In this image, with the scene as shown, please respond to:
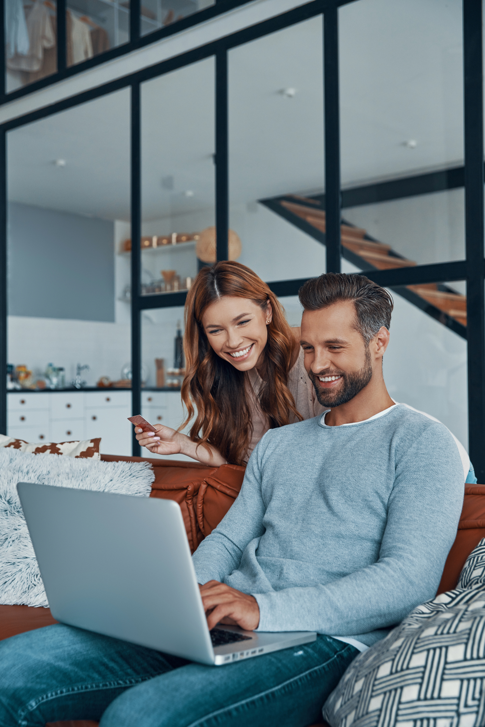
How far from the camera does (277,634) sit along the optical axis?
111 centimetres

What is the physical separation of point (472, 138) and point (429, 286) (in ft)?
1.98

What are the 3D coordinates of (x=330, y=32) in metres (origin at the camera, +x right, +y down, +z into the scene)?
(0.39, -1.48, 2.99)

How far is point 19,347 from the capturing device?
607 cm

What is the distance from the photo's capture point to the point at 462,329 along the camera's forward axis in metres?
2.76

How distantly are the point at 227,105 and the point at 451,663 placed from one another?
3091 mm

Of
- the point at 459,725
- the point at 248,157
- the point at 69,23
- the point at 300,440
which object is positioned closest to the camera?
the point at 459,725

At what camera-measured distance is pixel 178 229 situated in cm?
377

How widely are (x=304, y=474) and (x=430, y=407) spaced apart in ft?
5.47

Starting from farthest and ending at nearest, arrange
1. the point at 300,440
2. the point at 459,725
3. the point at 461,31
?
the point at 461,31
the point at 300,440
the point at 459,725

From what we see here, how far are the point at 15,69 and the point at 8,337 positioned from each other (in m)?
2.38

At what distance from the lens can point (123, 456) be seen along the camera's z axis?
2295 mm

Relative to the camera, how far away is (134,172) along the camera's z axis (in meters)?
3.84

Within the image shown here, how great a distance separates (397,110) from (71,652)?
263 cm

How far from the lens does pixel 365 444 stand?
1359 mm

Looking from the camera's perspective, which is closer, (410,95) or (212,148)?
(410,95)

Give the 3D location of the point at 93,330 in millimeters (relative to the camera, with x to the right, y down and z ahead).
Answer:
(-1462, -321, 6555)

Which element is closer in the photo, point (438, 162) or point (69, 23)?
point (438, 162)

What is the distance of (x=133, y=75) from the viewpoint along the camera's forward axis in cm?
383

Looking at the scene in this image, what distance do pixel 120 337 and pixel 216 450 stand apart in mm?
5005

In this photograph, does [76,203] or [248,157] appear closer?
[248,157]

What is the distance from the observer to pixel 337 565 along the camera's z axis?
127 cm

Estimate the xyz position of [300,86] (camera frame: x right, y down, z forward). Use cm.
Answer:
(28, -133, 321)
